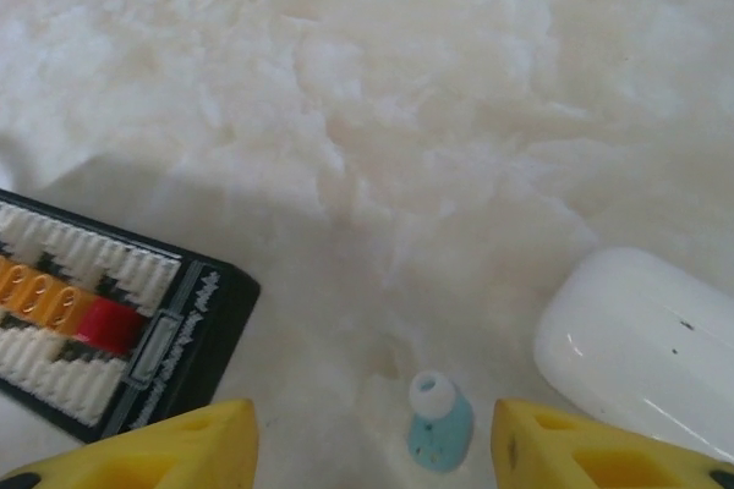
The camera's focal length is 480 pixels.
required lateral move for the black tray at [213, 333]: left
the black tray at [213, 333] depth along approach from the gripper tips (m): 0.058
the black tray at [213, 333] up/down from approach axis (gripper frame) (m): down by 0.021
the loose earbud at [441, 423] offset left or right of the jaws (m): right by 0.017
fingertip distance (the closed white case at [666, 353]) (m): 0.072
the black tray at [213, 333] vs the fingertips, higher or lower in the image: higher
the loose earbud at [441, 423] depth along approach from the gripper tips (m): 0.023
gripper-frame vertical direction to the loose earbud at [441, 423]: down
